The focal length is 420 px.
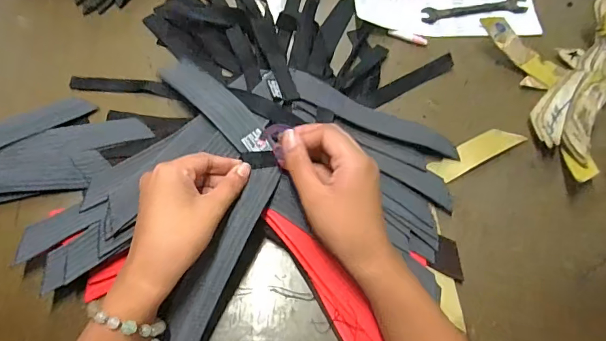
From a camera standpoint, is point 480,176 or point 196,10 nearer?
point 480,176

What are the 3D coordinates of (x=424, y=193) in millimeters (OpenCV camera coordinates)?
(117, 23, 407)

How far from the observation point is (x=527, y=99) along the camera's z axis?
45.5 centimetres

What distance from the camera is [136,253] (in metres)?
0.291

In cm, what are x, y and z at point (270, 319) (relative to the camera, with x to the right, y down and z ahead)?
(-2.9, 13.3, 36.5)

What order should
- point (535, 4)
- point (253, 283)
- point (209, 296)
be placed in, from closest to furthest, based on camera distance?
point (209, 296), point (253, 283), point (535, 4)

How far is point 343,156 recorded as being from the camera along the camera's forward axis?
1.039 ft

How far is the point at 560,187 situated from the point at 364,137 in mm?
197

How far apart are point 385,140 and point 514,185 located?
13.0 centimetres

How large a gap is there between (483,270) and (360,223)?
15.0 cm

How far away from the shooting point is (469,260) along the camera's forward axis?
15.08 inches

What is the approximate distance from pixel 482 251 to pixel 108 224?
0.337 meters

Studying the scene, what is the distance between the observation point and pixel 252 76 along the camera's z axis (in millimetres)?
408

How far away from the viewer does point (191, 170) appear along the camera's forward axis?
0.318 m

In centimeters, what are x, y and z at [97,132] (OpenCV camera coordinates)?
(-21.4, -3.9, 42.2)

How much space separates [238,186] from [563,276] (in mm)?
303

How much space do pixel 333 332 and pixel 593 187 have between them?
0.954 ft

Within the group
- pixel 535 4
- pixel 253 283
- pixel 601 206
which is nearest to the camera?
pixel 253 283

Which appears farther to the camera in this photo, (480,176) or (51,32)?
(51,32)

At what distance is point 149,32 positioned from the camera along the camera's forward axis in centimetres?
47.7

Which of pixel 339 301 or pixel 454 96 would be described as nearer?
pixel 339 301

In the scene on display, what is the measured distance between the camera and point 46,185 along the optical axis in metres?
0.396

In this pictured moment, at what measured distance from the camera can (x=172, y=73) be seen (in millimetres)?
438
